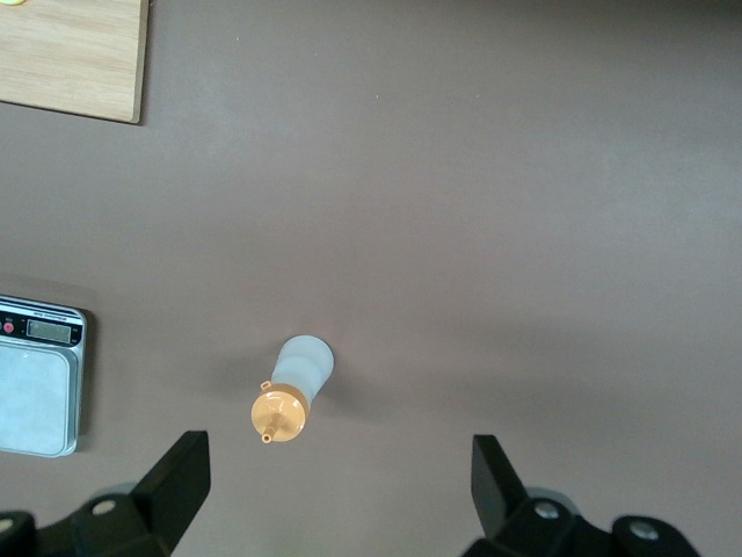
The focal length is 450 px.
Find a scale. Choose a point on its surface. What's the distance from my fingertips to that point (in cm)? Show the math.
Where the fingertips would meet: pixel (344, 443), depth ≈ 16.4 cm
Scale: pixel (42, 335), depth ≈ 56.2 cm
Ahead = object depth - fingertip depth = 56.2 - 16.4 = 39.8 cm
Right of the fingertips ≈ -40.9 cm
Down from the fingertips ≈ 1.0 cm
Distance = sqrt(ahead^2 + right^2 + down^2) = sqrt(39.8^2 + (-40.9)^2 + 1.0^2) = 57.1 cm
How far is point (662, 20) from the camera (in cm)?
51.3
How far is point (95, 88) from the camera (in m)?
0.519
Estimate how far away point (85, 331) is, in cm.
56.3
